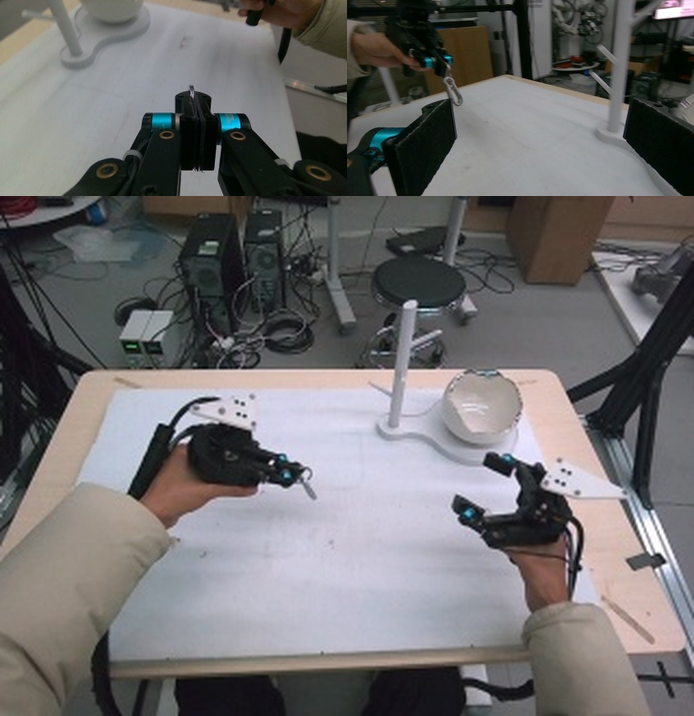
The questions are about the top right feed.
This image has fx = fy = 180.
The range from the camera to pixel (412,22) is twenty-nine centimetres.
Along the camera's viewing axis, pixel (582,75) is two hundred seventy-five centimetres out.
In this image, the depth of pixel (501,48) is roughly two hundred thirty-six centimetres.
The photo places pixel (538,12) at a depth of two hundred thirty-seven centimetres.
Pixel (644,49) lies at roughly two hundred fifty-five centimetres from the camera.
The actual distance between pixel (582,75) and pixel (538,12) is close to one hundred thirteen centimetres.
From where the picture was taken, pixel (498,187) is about twenty-four centimetres away.
